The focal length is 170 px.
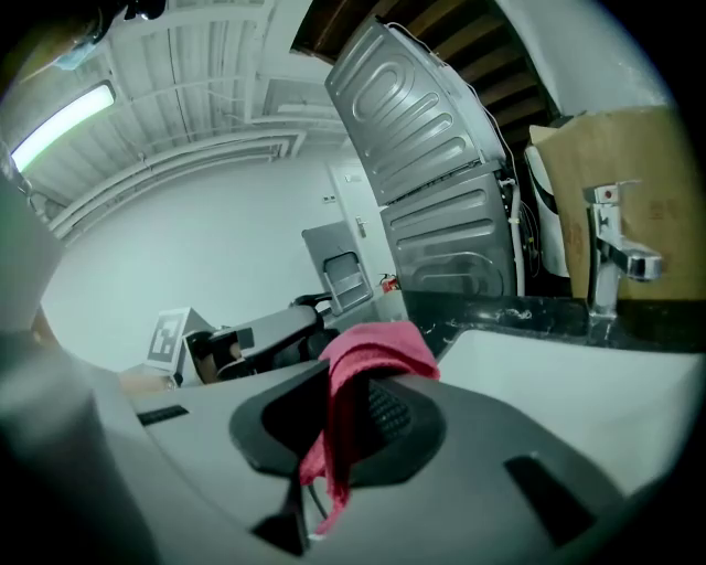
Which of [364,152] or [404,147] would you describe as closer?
[404,147]

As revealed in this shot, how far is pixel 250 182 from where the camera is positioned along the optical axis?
5.553ft

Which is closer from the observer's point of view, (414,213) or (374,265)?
(414,213)

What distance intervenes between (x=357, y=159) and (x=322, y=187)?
0.977 m

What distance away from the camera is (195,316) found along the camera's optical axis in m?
0.133

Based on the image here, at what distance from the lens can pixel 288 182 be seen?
6.308ft

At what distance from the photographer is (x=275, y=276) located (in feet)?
5.965

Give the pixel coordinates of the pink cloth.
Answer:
[374, 350]

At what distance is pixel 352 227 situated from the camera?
234.9cm

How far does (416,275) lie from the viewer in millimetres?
720

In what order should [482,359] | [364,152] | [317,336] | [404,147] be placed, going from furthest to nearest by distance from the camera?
[364,152] > [404,147] > [482,359] > [317,336]

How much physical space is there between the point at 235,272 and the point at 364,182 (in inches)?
91.71

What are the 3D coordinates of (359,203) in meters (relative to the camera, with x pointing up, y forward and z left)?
(1.202, 2.441, -0.229)

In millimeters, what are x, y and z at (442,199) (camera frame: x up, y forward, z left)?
(282, 491, -338)

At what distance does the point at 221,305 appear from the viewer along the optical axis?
1513mm

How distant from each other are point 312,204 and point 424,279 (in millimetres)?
1878

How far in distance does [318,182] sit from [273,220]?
2.839 ft

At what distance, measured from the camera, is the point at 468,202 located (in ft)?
1.401
